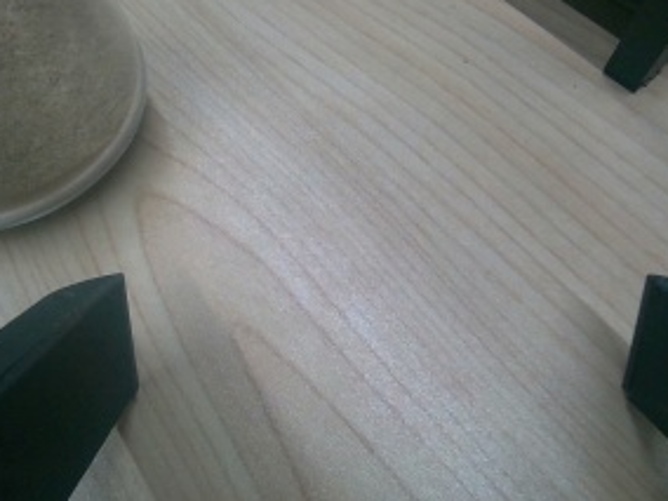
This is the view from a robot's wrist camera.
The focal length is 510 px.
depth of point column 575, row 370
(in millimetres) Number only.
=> 126
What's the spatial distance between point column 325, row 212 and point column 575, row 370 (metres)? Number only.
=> 0.077
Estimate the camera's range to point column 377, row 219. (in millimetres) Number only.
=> 146
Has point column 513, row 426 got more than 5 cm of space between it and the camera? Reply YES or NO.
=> YES.
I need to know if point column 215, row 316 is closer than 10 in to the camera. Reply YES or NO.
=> YES.
